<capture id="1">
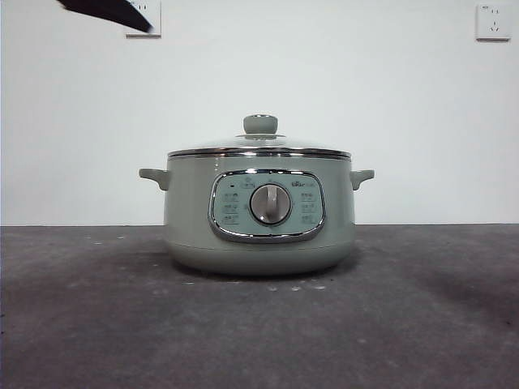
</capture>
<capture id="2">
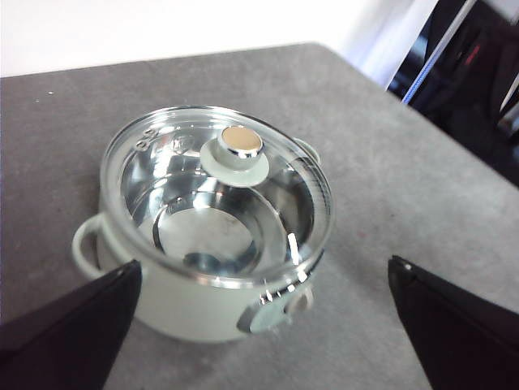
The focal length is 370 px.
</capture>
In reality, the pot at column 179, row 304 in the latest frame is two hundred eighteen millimetres wide.
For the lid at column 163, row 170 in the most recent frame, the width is two hundred thirty-five millimetres.
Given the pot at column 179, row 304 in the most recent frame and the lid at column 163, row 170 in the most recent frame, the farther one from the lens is the lid.
